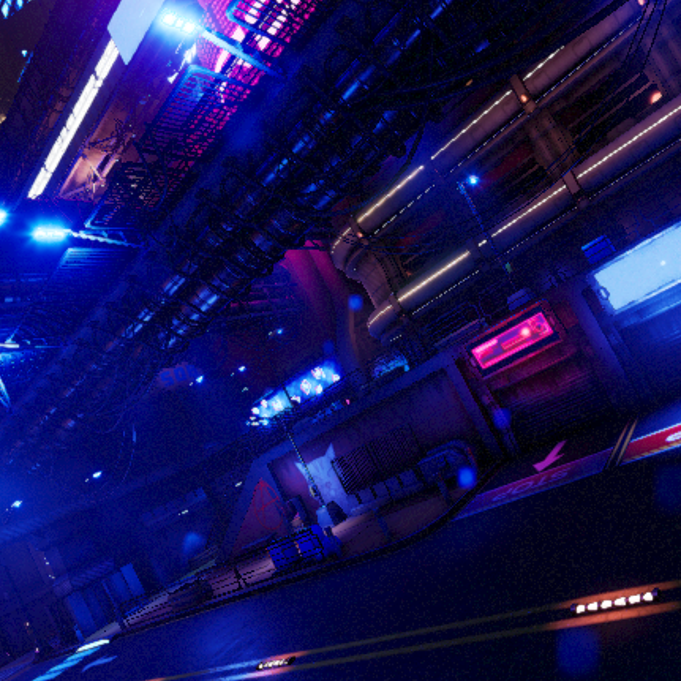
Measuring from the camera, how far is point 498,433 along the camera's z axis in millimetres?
18888

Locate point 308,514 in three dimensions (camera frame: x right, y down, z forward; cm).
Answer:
(-148, 886, 2540)

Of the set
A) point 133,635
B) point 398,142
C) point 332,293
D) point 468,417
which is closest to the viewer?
point 398,142

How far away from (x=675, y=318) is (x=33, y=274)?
29.2 metres

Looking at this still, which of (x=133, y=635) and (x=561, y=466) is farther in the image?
(x=133, y=635)

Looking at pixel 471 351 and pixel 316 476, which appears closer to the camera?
pixel 471 351

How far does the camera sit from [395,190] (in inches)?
1005

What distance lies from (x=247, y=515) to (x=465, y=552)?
64.7 feet

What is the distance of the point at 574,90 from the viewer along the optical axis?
2091 cm

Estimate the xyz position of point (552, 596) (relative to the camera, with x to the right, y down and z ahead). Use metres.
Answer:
(3.21, 3.88, 7.04)

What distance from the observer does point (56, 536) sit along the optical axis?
109 ft

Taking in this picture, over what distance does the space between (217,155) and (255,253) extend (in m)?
3.78

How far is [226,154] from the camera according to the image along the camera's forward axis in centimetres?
1537

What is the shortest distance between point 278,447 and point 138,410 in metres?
20.4

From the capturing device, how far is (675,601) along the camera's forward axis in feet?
17.7

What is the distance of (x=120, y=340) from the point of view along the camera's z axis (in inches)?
886

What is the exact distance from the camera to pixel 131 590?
111 feet

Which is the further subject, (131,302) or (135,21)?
(135,21)

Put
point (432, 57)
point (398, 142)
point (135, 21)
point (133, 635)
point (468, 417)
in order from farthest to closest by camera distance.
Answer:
point (135, 21) → point (133, 635) → point (468, 417) → point (398, 142) → point (432, 57)

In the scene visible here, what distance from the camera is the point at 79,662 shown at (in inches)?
963

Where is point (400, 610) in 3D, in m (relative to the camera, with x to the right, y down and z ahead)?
(1.23, 5.43, 9.69)

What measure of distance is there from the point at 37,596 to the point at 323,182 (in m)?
48.8

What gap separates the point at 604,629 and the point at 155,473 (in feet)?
129
